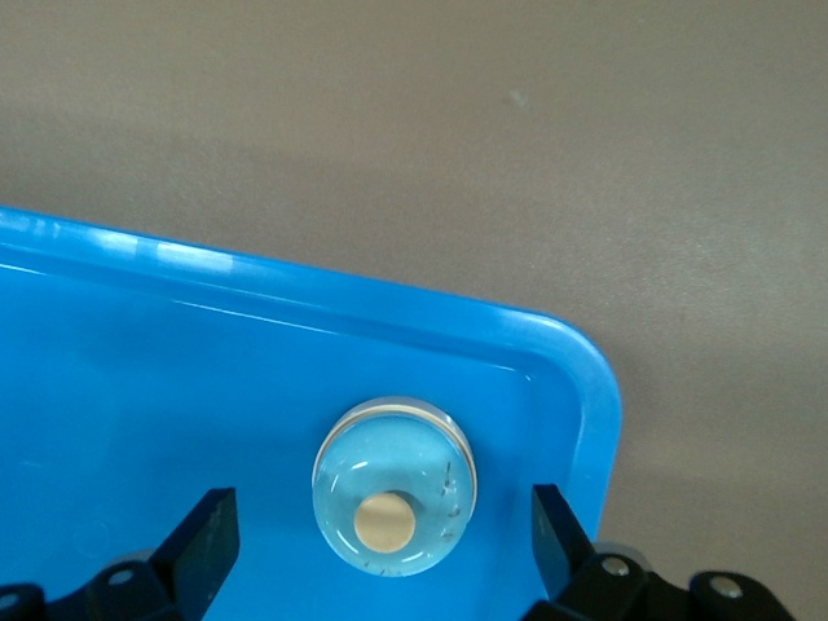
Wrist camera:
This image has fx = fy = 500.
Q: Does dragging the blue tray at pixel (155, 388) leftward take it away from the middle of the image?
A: yes
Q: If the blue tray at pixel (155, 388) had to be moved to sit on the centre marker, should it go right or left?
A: right
